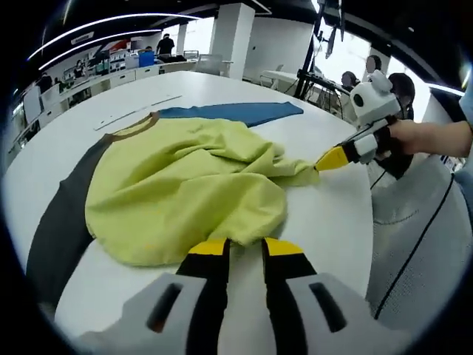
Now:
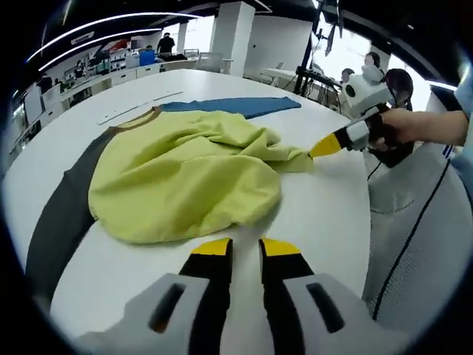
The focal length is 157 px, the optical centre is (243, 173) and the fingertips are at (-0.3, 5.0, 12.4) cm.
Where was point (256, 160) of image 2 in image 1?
[261, 177]
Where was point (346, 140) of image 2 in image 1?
[354, 154]
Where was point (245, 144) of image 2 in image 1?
[250, 160]
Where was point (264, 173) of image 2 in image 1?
[269, 190]
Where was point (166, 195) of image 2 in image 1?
[166, 214]
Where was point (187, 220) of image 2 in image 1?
[189, 241]
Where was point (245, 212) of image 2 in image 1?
[249, 231]
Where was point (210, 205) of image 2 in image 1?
[212, 225]
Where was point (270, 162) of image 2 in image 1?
[275, 178]
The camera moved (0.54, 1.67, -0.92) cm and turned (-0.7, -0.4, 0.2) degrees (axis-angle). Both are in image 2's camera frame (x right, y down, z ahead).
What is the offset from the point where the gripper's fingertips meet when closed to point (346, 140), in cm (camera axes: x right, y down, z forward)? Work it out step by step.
In image 1: (354, 154)
Lens distortion: too large to triangulate
Estimated depth ≈ 18.1 cm
Right of the camera ≈ 14.5 cm
Down from the camera ≈ -4.7 cm
Offset = (right, down, depth) - fingertips = (14.5, -4.7, 18.1) - (-0.3, 5.0, 12.4) = (14.8, -9.7, 5.7) cm
Between the fingers? no
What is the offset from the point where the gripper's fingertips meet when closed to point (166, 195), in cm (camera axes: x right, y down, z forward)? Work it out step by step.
In image 1: (166, 214)
Lens distortion: too large to triangulate
Estimated depth ≈ 14.7 cm
Right of the camera ≈ -8.0 cm
Down from the camera ≈ 2.3 cm
Offset = (right, down, depth) - fingertips = (-8.0, 2.3, 14.7) - (-0.3, 5.0, 12.4) = (-7.7, -2.7, 2.3) cm
Between the fingers? no
